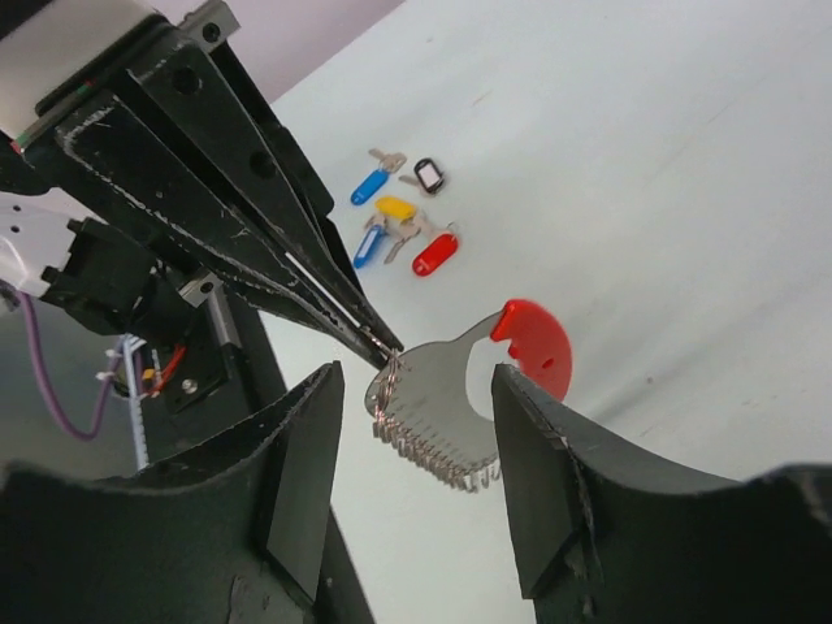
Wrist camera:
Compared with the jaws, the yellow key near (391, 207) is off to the left.
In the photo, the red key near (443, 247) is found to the right of the gripper.
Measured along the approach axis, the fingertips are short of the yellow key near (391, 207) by 12.5 inches.
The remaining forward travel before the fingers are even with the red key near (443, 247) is 10.0 inches.
